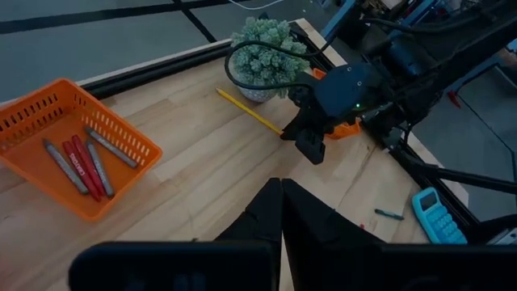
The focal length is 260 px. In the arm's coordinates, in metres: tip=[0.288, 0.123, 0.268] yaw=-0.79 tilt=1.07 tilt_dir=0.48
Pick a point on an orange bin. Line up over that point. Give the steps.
Orange bin: at (49, 115)
Going straight down, the gripper lands at: (158, 288)
Offset right in the image ≈ -0.180 m
Offset up in the image ≈ 0.177 m
Image right, in the arm's axes = (cos(yaw), sin(yaw)) = (cos(-0.79), sin(-0.79)) = (0.704, -0.710)
Image up, in the arm's axes = (-sin(yaw), cos(yaw)) = (0.710, 0.704)
Move = offset right × image right + offset up × image up = -0.180 × (0.704, -0.710) + 0.177 × (0.710, 0.704) = (-0.001, 0.252) m
Target = tip + move = (0.288, 0.123) + (-0.001, 0.252) = (0.287, 0.375) m
Distance to move = √((-0.001)² + 0.252²) = 0.252 m
Lined up already (within 0.02 m)? 0.252 ≥ 0.02, so no
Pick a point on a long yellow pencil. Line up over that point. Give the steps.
Long yellow pencil: at (221, 92)
Going straight down, the gripper lands at: (158, 288)
Offset right in the image ≈ 0.038 m
Offset up in the image ≈ 0.340 m
Image right, in the arm's axes = (cos(yaw), sin(yaw)) = (cos(-0.79), sin(-0.79)) = (0.704, -0.710)
Image up, in the arm's axes = (-sin(yaw), cos(yaw)) = (0.710, 0.704)
Move = offset right × image right + offset up × image up = 0.038 × (0.704, -0.710) + 0.340 × (0.710, 0.704) = (0.268, 0.212) m
Target = tip + move = (0.288, 0.123) + (0.268, 0.212) = (0.556, 0.335) m
Distance to move = √(0.268² + 0.212²) = 0.342 m
Lined up already (within 0.02 m)? 0.342 ≥ 0.02, so no
